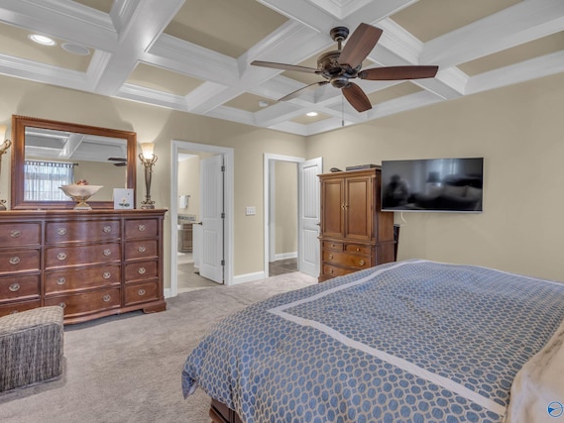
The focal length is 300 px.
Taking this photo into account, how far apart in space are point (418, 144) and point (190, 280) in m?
4.25

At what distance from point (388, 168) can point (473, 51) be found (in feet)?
5.42

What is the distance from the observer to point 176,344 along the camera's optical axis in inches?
112

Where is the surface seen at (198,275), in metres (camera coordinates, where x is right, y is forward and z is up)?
(-1.54, 5.65, -1.20)

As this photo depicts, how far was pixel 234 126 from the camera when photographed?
493 cm

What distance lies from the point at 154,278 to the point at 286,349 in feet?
9.83

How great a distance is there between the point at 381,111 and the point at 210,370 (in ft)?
13.9

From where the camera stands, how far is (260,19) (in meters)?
2.48

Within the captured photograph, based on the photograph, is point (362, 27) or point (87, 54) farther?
point (87, 54)

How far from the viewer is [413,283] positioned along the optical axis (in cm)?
185

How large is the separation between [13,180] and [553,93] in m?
5.73

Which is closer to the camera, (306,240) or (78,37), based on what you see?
(78,37)

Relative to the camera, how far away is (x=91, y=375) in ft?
7.63

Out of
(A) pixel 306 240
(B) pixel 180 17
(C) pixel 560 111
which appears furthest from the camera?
(A) pixel 306 240

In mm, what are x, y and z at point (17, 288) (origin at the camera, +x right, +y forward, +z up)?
(-2489, 2911, -729)

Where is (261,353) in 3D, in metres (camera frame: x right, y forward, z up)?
(-0.08, 1.20, -0.56)

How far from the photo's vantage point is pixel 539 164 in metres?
3.12

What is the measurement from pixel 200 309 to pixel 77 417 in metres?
1.91

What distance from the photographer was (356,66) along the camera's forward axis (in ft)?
6.94

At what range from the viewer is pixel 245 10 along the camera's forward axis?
93.3 inches

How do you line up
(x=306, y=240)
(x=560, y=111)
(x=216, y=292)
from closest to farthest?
(x=560, y=111), (x=216, y=292), (x=306, y=240)

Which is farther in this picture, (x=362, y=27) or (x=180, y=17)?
(x=180, y=17)

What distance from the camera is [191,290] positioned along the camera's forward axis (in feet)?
15.2
